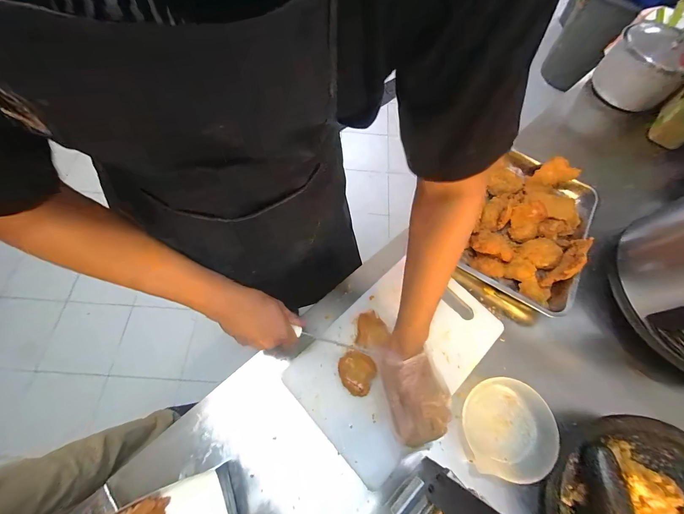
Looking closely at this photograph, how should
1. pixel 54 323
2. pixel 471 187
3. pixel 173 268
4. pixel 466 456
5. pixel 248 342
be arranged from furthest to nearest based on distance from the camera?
pixel 54 323 > pixel 466 456 > pixel 248 342 > pixel 173 268 > pixel 471 187

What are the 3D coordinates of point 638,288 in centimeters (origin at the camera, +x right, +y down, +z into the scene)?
(60.8, 6.5, 60.2)

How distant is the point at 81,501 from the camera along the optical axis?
2.252ft

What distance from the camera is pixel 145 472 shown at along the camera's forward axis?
48.5cm

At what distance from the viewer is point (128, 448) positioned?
87.0 cm

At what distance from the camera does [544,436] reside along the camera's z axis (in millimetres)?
507

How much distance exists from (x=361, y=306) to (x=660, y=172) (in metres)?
1.028

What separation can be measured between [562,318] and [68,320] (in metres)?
1.892

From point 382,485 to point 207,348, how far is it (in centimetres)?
115.8

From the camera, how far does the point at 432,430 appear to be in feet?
1.409

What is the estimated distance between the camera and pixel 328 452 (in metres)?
0.525

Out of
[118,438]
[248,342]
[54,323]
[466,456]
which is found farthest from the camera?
[54,323]

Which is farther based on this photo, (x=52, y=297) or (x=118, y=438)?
(x=52, y=297)

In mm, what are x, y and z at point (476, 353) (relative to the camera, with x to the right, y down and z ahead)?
(264, 189, 577)

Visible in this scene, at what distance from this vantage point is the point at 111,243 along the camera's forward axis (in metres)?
0.343

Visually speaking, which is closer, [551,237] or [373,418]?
[373,418]

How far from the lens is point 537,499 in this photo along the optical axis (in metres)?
0.504

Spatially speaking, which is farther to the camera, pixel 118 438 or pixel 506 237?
pixel 118 438

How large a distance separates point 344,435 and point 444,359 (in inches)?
9.22

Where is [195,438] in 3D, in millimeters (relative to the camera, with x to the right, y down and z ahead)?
(-260, 321, 521)

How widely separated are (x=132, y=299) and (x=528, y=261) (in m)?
1.626

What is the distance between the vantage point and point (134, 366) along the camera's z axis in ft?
4.052

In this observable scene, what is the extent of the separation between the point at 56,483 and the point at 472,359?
37.19 inches
